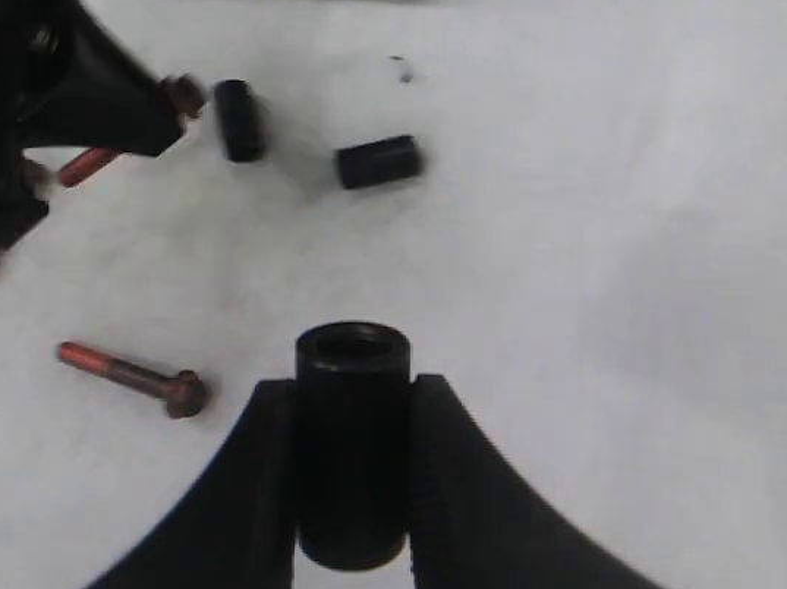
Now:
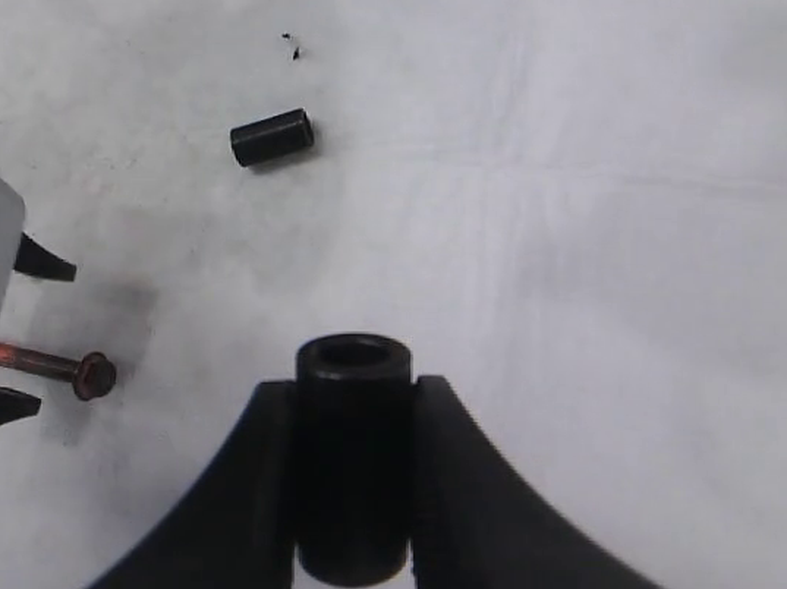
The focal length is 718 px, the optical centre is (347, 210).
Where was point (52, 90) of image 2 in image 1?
hidden
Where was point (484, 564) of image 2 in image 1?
on the gripper
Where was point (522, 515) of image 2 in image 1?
on the gripper
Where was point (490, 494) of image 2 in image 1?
on the gripper
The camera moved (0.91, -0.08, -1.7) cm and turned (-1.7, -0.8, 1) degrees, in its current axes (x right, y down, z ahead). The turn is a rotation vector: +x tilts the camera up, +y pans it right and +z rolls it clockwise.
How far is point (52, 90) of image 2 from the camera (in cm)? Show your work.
Same point in image 1: hidden, so can't triangulate
Depth by eye ≈ 35.4 cm
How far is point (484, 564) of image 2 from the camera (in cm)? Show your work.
Same point in image 1: it moves with the camera, so can't triangulate
Depth by eye ≈ 6.9 cm
